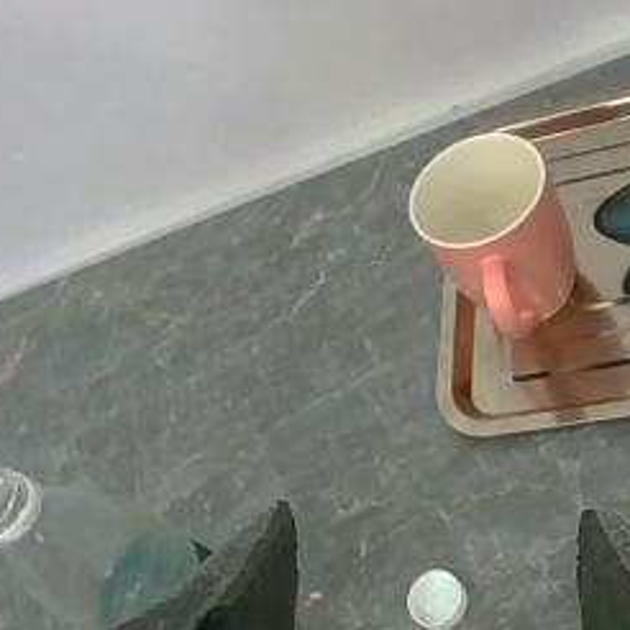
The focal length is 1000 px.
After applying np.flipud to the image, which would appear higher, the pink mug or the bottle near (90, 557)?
the bottle
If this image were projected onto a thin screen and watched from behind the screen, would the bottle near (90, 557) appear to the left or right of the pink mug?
right
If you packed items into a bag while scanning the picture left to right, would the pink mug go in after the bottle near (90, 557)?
yes
